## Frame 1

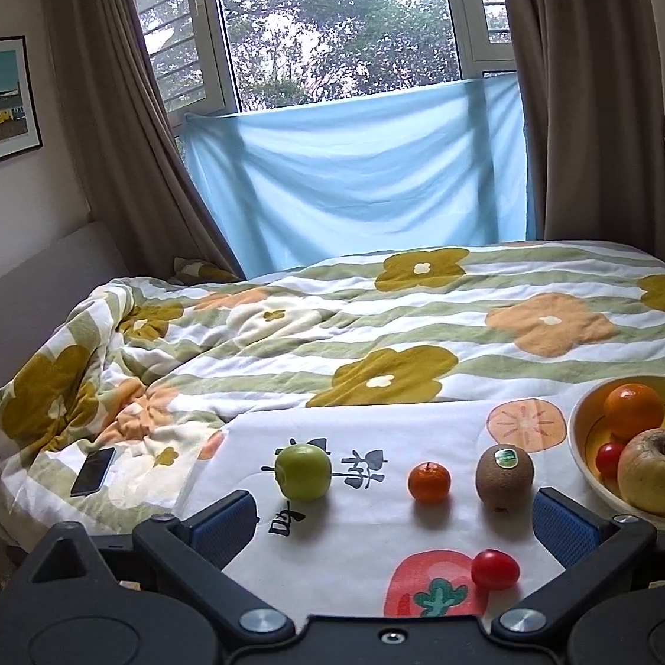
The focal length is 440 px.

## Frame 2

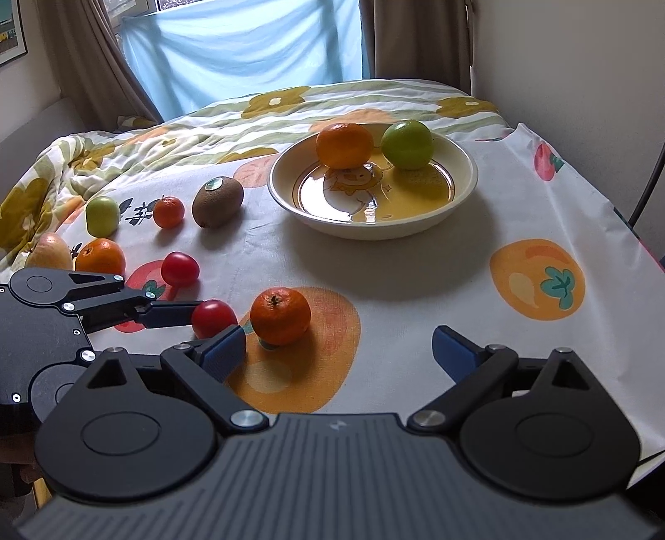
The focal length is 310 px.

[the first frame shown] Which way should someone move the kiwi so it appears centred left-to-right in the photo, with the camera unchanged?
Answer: left
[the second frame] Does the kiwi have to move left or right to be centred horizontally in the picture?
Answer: right
